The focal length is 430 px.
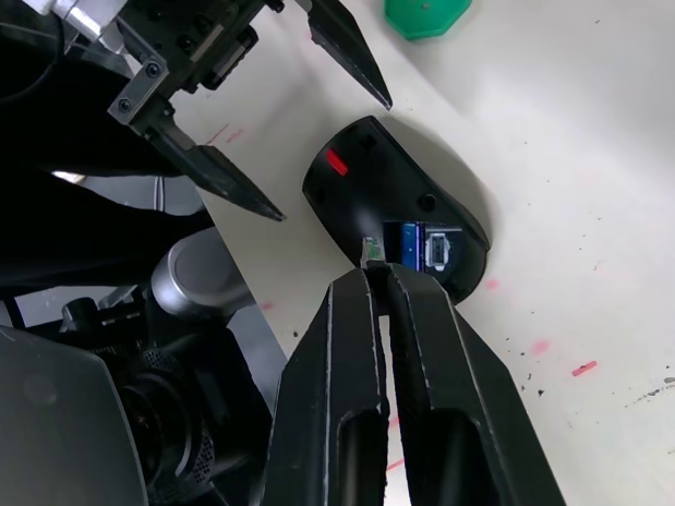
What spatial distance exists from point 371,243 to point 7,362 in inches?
9.17

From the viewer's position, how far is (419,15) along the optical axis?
0.22m

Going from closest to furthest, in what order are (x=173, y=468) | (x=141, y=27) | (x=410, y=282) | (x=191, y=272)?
(x=410, y=282), (x=141, y=27), (x=173, y=468), (x=191, y=272)

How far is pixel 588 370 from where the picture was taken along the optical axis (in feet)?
0.62

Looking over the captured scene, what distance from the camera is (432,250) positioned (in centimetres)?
20.1

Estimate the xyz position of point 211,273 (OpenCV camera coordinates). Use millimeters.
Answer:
(-129, 20, 429)

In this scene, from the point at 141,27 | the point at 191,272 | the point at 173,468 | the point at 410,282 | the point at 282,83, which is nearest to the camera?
the point at 410,282

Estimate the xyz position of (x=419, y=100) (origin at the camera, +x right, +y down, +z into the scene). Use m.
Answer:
(0.043, -0.081, 0.224)

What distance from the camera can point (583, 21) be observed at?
7.52 inches

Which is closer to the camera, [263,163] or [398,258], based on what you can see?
[398,258]

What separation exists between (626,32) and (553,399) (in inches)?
6.63

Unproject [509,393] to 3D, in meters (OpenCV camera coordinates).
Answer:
(0.026, 0.021, 0.063)

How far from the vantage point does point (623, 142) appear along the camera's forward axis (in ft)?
0.60

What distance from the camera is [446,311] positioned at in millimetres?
74

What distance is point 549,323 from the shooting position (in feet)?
0.64

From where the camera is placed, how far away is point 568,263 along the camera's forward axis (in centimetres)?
19.3

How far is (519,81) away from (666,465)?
0.18m

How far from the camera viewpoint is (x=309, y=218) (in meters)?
0.25

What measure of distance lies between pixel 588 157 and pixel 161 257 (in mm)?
397

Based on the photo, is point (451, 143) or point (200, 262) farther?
point (200, 262)

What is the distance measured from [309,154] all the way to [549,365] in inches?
6.74

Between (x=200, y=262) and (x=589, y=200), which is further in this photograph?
(x=200, y=262)
